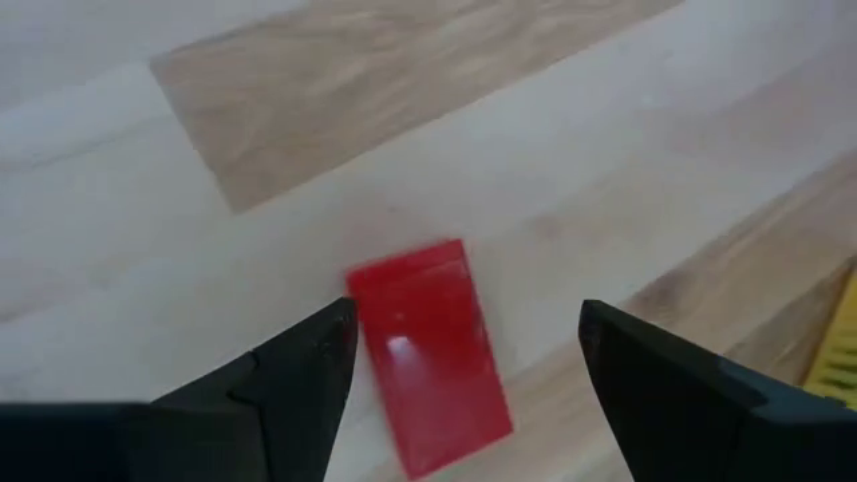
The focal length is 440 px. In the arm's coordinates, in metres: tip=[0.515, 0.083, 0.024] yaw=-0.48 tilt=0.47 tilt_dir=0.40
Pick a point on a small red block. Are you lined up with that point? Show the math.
Small red block: pixel (429, 355)
Going straight down, the gripper lands at: (449, 307)
Offset right in the picture ≈ -0.006 m
Offset up in the picture ≈ -0.013 m
Picture right, in the arm's axes = (cos(yaw), sin(yaw)) = (cos(-0.48), sin(-0.48)) = (0.887, -0.462)
Picture up, in the arm's axes = (-sin(yaw), cos(yaw)) = (0.462, 0.887)
Move = offset right · picture right + offset up · picture up = -0.006 · (0.887, -0.462) + (-0.013) · (0.462, 0.887) = (-0.011, -0.009) m
Target = tip + move = (0.515, 0.083) + (-0.011, -0.009) = (0.504, 0.074) m
Length of the move = √((-0.011)² + (-0.009)²) = 0.014 m
Lined up (within 0.02 m)? 0.014 < 0.02, so yes
